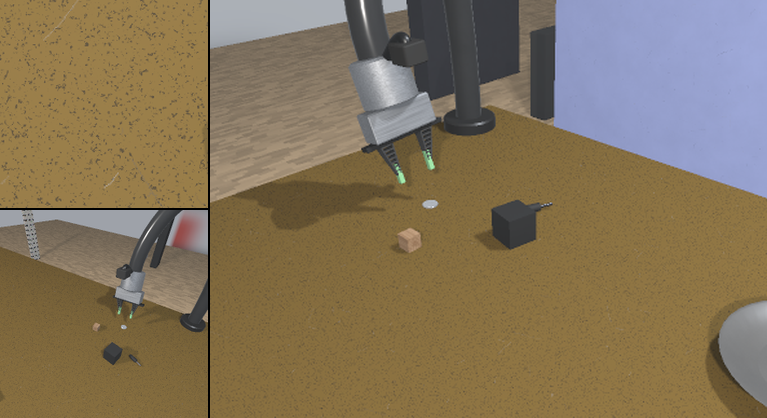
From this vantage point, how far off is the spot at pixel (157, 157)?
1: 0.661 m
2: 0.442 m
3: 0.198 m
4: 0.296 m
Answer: 3
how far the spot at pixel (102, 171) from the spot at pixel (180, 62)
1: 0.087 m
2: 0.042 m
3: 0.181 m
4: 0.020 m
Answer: 2
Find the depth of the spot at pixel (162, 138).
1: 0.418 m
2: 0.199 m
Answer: 2
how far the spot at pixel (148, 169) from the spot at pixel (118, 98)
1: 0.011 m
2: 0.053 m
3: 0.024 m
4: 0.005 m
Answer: 3
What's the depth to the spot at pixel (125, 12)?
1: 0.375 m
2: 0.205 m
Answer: 2
